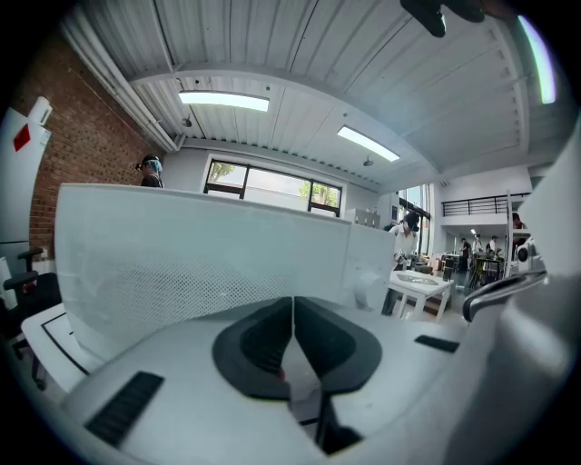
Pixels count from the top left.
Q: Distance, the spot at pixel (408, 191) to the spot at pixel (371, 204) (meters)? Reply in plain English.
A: Somewhere around 2.84 m.
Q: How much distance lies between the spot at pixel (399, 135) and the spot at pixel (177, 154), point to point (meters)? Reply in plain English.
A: Close to 4.19 m.
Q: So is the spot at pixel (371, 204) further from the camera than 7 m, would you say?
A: No
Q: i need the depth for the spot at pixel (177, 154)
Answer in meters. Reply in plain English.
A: Approximately 2.26 m.
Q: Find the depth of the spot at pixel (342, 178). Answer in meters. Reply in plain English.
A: It's roughly 3.31 m from the lens.
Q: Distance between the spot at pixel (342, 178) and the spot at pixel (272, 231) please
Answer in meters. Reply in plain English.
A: The distance is about 3.73 m.
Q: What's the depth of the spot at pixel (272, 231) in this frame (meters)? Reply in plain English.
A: 0.11 m.
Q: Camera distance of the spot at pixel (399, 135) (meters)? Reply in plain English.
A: The depth is 1.46 m.
